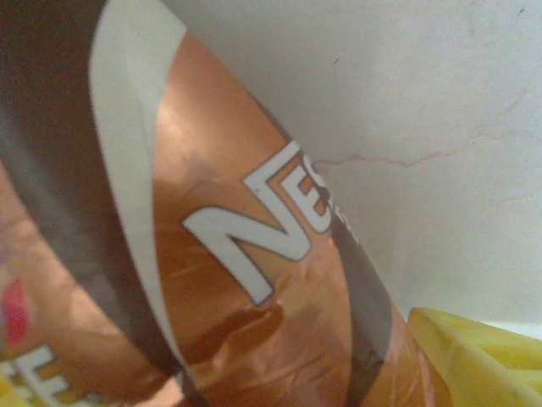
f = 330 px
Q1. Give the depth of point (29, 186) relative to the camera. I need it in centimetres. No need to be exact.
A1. Roughly 4 cm.

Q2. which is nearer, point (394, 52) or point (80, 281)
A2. The nearer one is point (80, 281).

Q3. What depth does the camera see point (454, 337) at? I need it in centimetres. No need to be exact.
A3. Looks like 7 cm.

